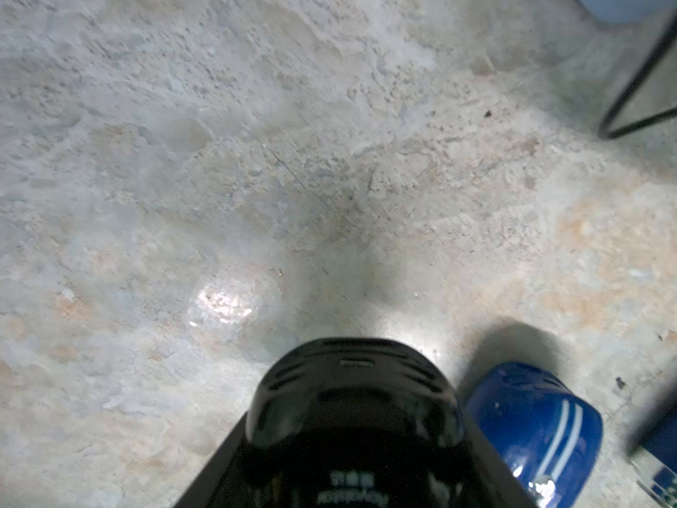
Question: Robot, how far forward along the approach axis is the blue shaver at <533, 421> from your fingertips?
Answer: 1.7 centimetres

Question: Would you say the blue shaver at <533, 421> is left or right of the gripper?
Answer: Right

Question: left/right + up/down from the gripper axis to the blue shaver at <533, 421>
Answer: Right 7.3 centimetres, then down 2.5 centimetres

